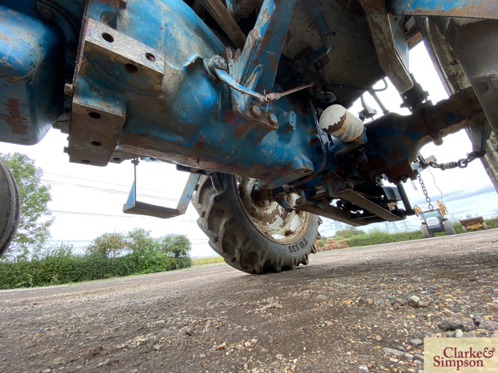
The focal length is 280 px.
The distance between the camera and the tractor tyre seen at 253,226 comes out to 2.4 meters.
